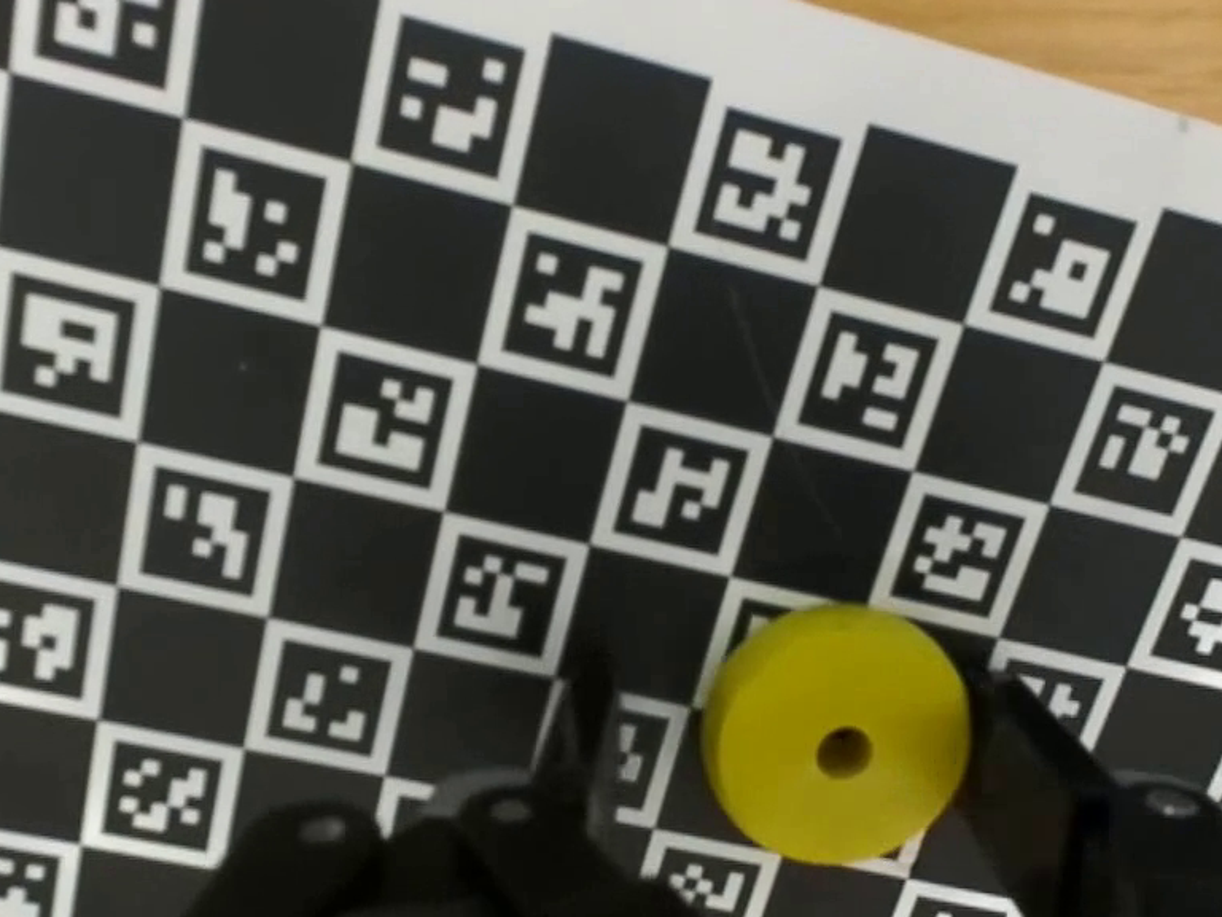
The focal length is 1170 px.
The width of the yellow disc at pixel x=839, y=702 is 3.7 centimetres.
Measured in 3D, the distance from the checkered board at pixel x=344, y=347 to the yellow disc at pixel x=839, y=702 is 8.0 centimetres.
